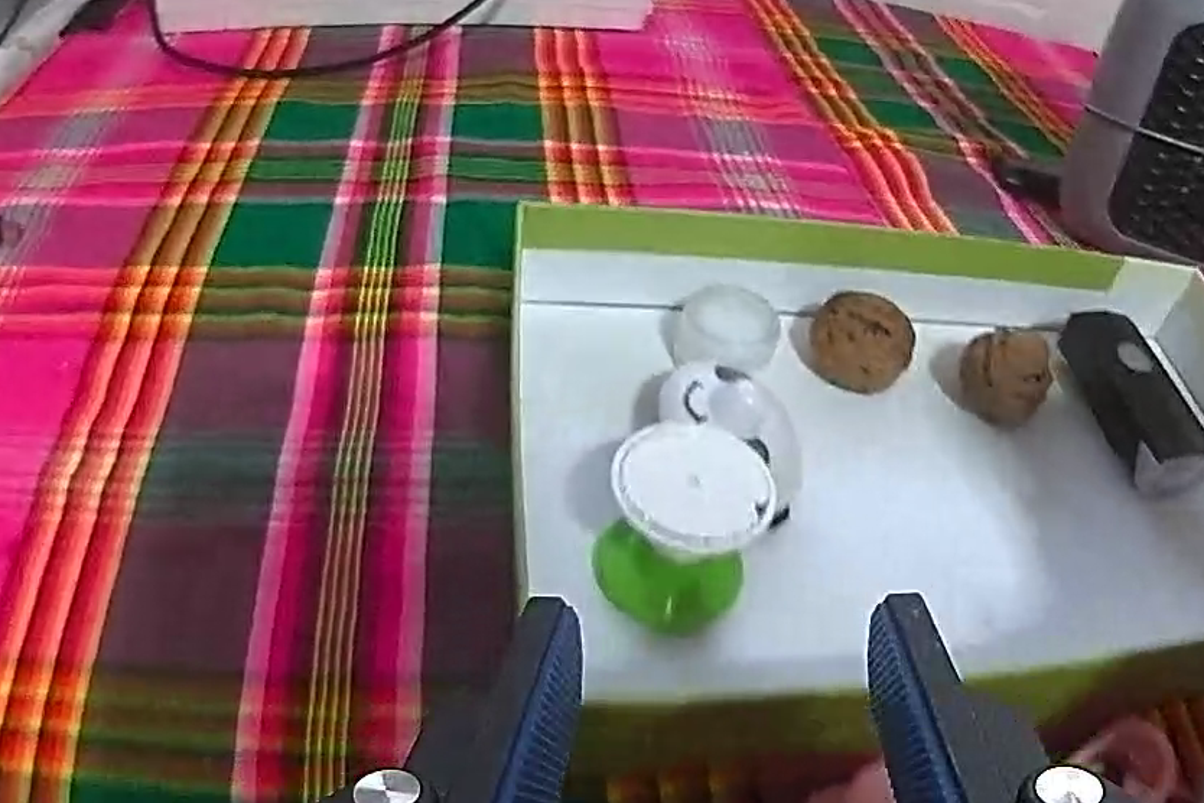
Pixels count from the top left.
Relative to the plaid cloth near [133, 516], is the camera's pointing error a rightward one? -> yes
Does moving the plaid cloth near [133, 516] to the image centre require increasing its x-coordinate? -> yes
